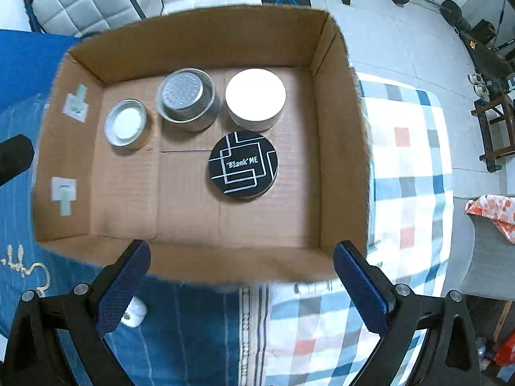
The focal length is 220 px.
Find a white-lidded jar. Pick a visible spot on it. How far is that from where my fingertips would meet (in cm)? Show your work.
Where the fingertips would meet: pixel (243, 240), depth: about 12.9 cm
White-lidded jar: pixel (255, 98), depth: about 23.3 cm
Ahead = object depth - fingertip depth = 23.3 - 12.9 = 10.4 cm
Right of the fingertips: about 1.5 cm
Down from the fingertips: about -12.6 cm
Total distance = sqrt(ahead^2 + right^2 + down^2) = sqrt(10.4^2 + 1.5^2 + (-12.6)^2) = 16.4 cm
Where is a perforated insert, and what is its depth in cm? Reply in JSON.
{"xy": [186, 99], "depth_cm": 22.6}
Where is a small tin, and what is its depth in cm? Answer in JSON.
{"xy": [127, 122], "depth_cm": 25.8}
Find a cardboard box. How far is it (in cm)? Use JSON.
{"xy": [340, 135], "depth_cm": 19.9}
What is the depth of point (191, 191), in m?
0.269
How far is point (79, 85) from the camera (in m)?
0.233
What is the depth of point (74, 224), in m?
0.240
